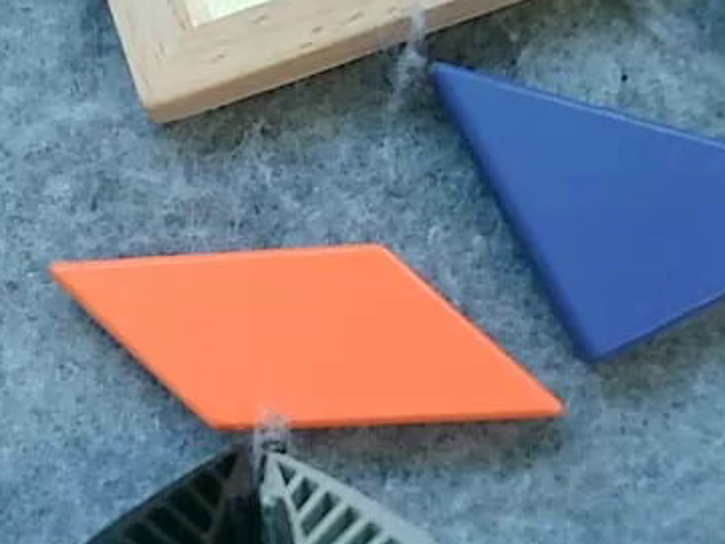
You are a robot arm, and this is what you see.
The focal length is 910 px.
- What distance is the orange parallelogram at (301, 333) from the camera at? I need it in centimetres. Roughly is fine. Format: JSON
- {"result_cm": 13}
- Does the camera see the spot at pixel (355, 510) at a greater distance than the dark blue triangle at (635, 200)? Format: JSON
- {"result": false}
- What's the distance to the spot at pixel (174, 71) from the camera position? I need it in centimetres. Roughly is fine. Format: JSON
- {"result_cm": 13}
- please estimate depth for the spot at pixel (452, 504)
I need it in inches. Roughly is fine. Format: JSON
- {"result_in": 5}
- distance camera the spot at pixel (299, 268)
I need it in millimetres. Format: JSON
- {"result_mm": 126}
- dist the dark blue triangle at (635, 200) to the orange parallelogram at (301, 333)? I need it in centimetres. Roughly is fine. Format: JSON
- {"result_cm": 5}
